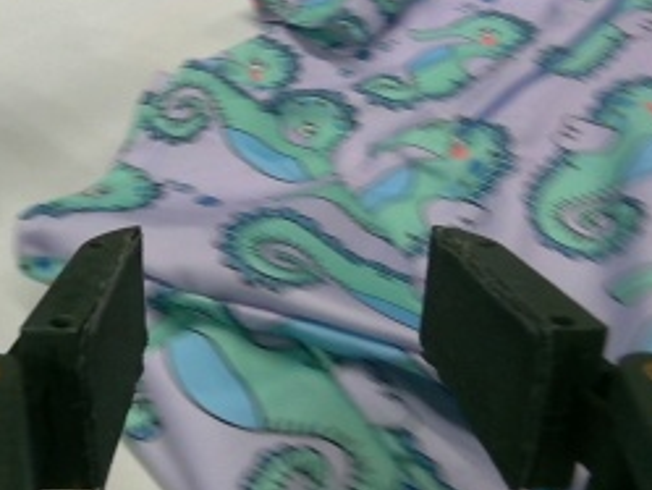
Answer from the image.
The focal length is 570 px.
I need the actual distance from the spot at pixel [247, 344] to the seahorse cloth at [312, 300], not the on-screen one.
2.6 cm.
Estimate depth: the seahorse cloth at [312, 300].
19.2 cm.
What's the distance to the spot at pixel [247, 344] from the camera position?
18.8 cm.
